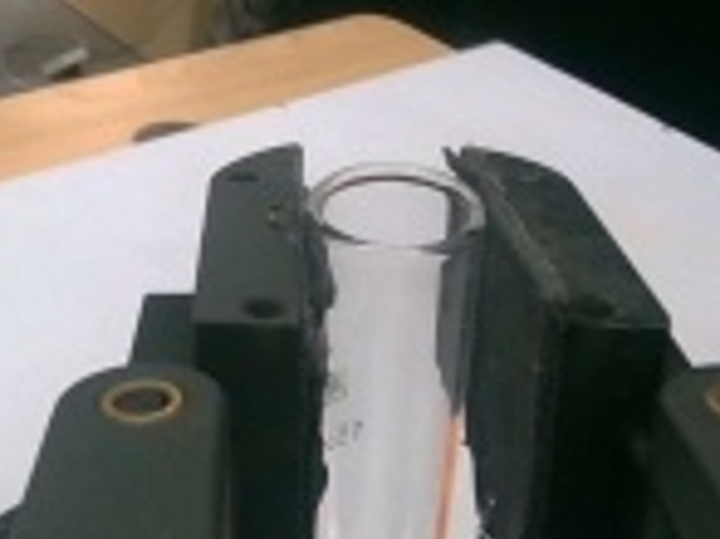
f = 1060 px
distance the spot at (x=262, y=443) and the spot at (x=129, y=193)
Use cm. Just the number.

39.2

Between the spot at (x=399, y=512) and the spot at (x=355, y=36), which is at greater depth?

spot at (x=355, y=36)

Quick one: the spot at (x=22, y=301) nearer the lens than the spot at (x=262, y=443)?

no

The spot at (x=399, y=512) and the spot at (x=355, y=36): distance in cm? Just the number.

63.3

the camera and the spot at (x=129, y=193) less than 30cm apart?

no

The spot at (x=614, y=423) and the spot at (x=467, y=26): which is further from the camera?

spot at (x=467, y=26)

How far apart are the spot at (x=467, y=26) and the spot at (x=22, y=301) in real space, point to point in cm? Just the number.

125.0

